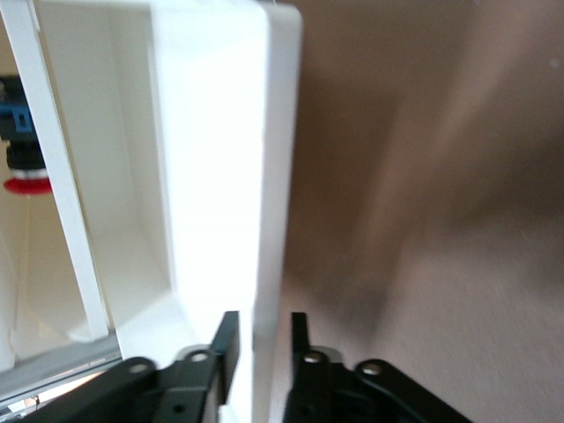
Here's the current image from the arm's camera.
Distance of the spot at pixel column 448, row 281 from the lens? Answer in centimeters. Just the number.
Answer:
17.4
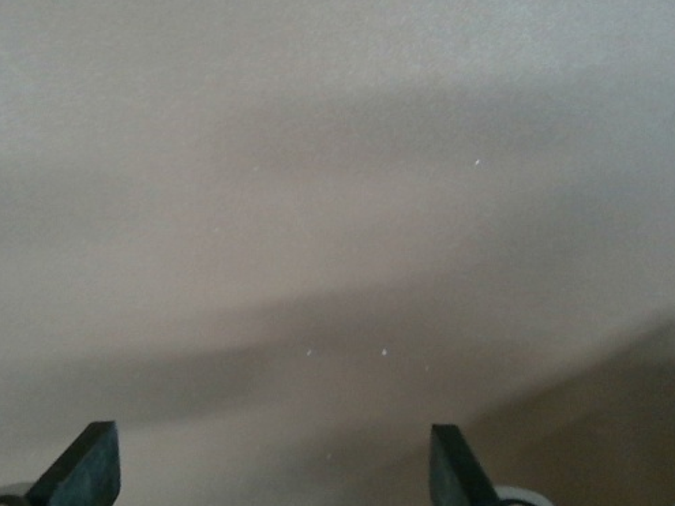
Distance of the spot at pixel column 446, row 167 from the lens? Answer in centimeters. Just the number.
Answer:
23.4
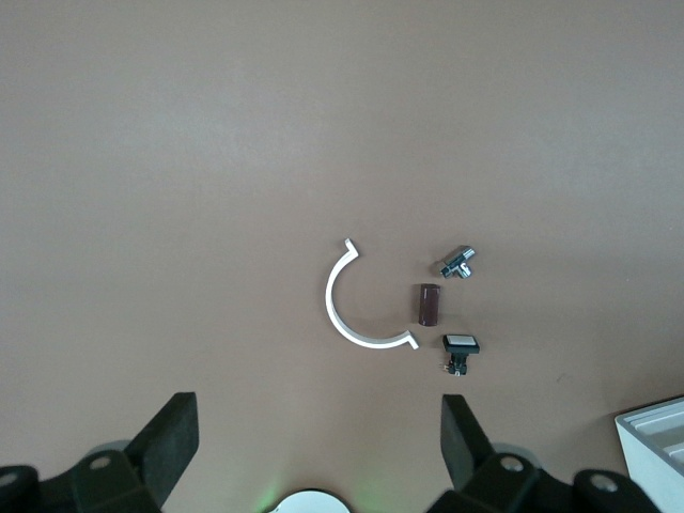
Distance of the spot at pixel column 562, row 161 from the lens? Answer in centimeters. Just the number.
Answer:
60.8
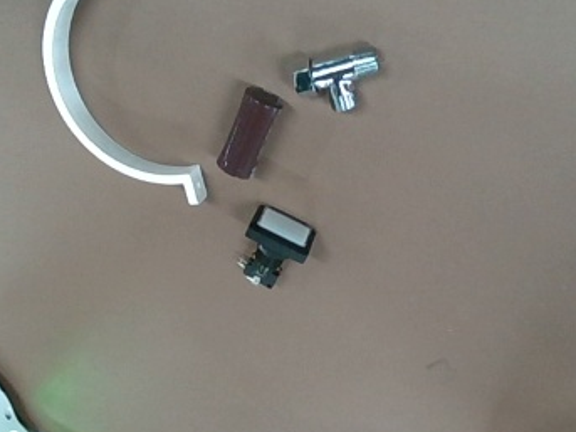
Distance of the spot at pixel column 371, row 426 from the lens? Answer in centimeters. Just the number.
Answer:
59.5
